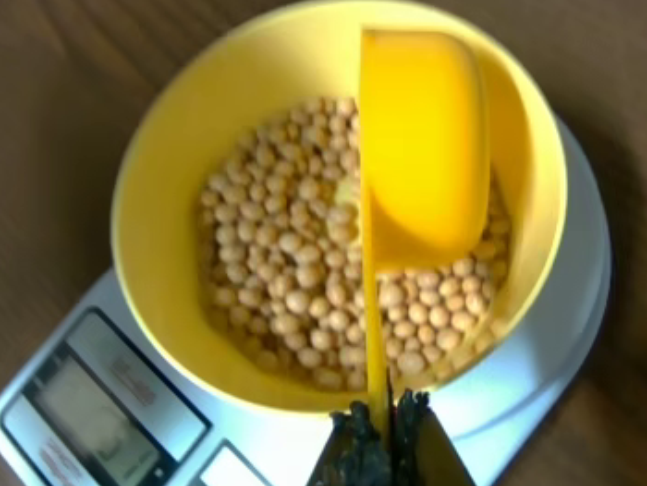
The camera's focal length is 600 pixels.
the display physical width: 2.0 cm
